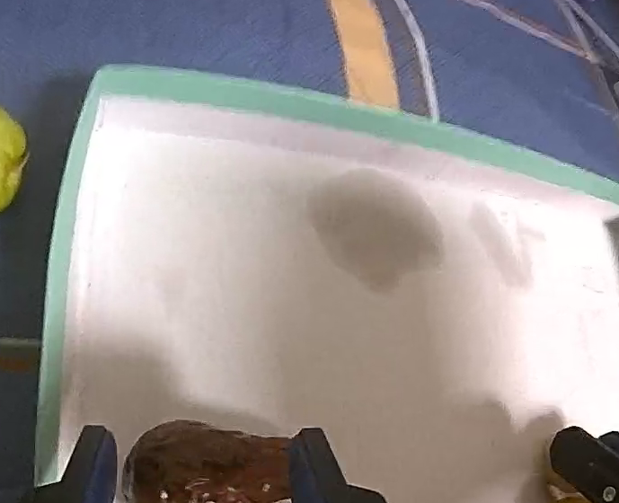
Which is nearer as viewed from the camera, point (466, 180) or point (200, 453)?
point (200, 453)

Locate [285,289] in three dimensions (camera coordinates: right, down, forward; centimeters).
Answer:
(-0.8, 1.3, 18.5)

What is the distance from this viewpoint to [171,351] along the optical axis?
0.161 m

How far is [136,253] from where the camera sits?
168mm

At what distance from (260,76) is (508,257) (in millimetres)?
131

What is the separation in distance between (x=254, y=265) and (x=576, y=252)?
175 millimetres

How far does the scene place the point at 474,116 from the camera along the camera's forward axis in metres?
0.260

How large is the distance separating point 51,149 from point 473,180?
0.173m

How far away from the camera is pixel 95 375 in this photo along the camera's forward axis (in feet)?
0.488

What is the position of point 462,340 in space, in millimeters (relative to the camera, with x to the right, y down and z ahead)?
(60, 33, 208)

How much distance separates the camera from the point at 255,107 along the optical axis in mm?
186

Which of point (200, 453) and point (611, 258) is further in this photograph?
point (611, 258)

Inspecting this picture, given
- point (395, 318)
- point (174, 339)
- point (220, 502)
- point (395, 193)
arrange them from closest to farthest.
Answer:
point (220, 502)
point (174, 339)
point (395, 318)
point (395, 193)

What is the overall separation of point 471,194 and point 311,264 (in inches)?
3.64

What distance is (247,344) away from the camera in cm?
17.2

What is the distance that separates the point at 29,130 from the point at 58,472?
114 millimetres

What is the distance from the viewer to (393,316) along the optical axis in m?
0.198

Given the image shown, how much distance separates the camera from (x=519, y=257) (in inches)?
9.45

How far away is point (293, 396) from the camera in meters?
0.171

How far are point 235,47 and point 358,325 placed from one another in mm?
121

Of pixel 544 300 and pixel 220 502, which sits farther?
pixel 544 300

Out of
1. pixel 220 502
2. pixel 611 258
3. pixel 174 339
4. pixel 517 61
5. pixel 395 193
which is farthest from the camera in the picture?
pixel 517 61

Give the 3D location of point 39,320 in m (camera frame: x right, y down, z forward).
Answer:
(-0.080, 0.020, 0.149)
